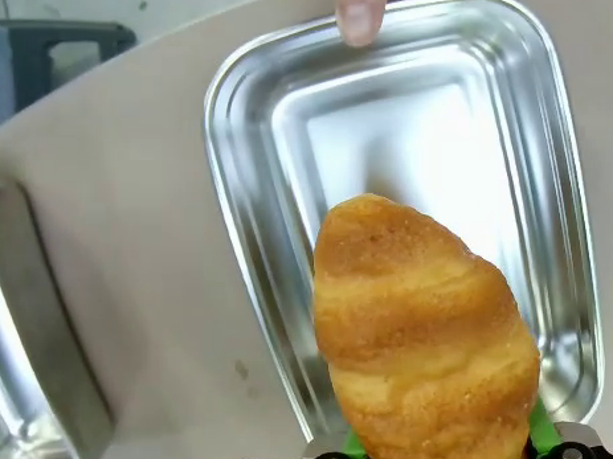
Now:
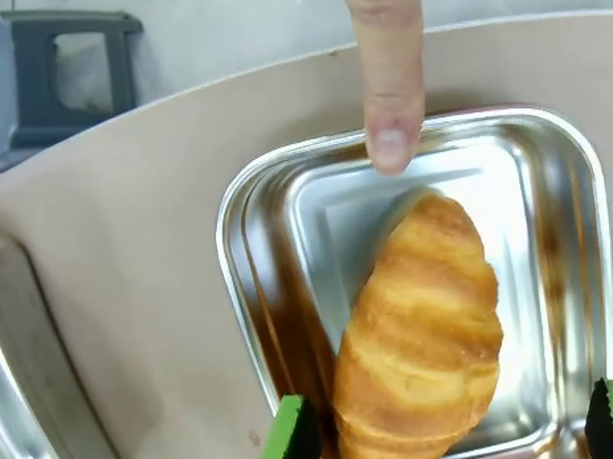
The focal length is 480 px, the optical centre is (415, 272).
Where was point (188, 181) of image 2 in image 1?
[180, 108]
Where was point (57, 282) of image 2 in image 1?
[53, 221]
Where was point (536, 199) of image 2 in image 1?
[506, 102]
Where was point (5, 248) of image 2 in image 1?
[6, 187]
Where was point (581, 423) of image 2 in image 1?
[573, 330]
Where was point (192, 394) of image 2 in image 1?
[180, 326]
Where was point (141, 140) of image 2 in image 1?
[137, 75]
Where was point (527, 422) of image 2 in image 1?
hidden
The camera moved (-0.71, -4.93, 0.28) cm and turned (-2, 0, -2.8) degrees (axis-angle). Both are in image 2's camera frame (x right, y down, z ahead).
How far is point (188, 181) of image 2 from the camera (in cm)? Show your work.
Match in image 1: (180, 108)
Lens distortion: too large to triangulate
Estimated depth ≈ 19.1 cm
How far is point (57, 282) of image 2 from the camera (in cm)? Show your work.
Match in image 1: (53, 221)
Lens distortion: too large to triangulate
Estimated depth ≈ 20.1 cm
